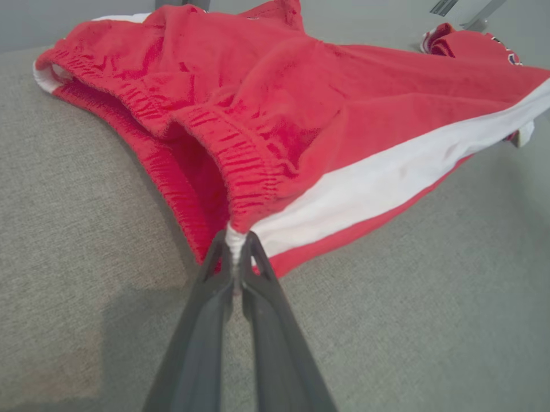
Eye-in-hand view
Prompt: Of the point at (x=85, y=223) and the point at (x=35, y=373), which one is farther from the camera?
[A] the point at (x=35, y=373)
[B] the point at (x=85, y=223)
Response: B

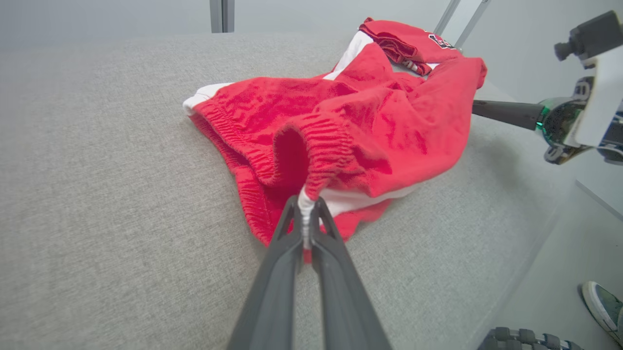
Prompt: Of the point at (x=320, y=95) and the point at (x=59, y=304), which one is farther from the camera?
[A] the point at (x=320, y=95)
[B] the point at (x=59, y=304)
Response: A

